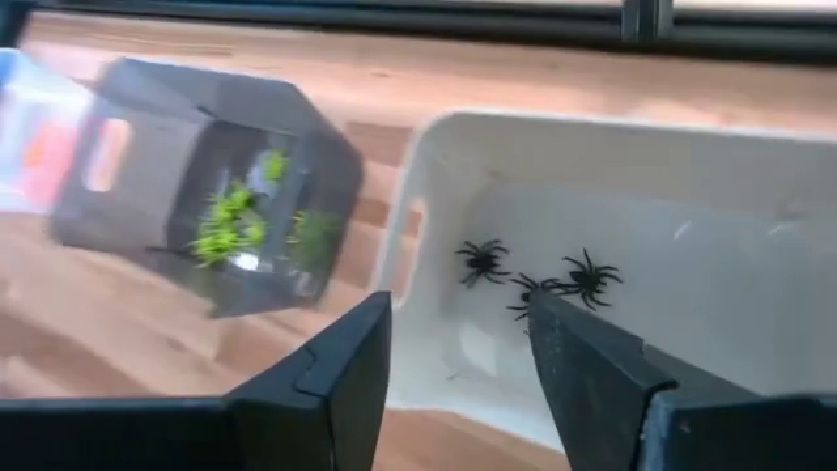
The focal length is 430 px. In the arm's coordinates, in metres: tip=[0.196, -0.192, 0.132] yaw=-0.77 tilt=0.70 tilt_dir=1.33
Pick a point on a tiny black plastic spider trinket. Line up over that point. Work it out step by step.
Tiny black plastic spider trinket: at (530, 281)
Going straight down, the gripper lands at: (547, 323)
Gap right in the picture ≈ -0.009 m
Gap up in the picture ≈ 0.023 m
Picture right, in the arm's axes = (cos(yaw), sin(yaw)) = (cos(-0.77), sin(-0.77)) = (0.718, -0.696)
Picture up, in the arm's axes = (-sin(yaw), cos(yaw)) = (0.696, 0.718)
Move = gap right × picture right + gap up × picture up = -0.009 × (0.718, -0.696) + 0.023 × (0.696, 0.718) = (0.010, 0.023) m
Target = tip + move = (0.196, -0.192) + (0.010, 0.023) = (0.206, -0.169) m
Length of the move = √(0.010² + 0.023²) = 0.025 m
Lined up to begin with (within 0.02 m)? 0.025 ≥ 0.02, so no
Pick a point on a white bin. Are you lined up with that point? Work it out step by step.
White bin: at (696, 207)
Going straight down, the gripper lands at: (547, 323)
Gap right in the picture ≈ 0.081 m
Gap up in the picture ≈ 0.059 m
Picture right, in the arm's axes = (cos(yaw), sin(yaw)) = (cos(-0.77), sin(-0.77)) = (0.718, -0.696)
Picture up, in the arm's axes = (-sin(yaw), cos(yaw)) = (0.696, 0.718)
Move = gap right × picture right + gap up × picture up = 0.081 × (0.718, -0.696) + 0.059 × (0.696, 0.718) = (0.099, -0.014) m
Target = tip + move = (0.196, -0.192) + (0.099, -0.014) = (0.295, -0.206) m
Length of the move = √(0.099² + (-0.014)²) = 0.100 m
Lined up (within 0.02 m)? 0.100 ≥ 0.02, so no
